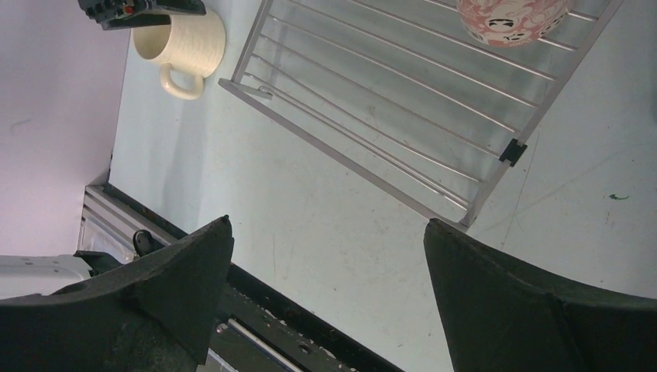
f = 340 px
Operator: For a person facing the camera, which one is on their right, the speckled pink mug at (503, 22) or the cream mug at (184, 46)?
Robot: the cream mug
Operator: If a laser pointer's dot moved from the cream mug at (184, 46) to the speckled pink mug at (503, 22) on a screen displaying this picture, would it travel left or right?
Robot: right
